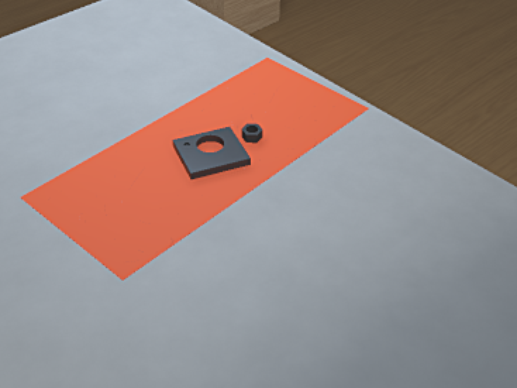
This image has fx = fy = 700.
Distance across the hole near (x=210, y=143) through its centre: 3.8 centimetres
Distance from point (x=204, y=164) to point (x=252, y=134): 8.7 centimetres
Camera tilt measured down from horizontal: 41 deg
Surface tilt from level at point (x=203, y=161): 1 deg
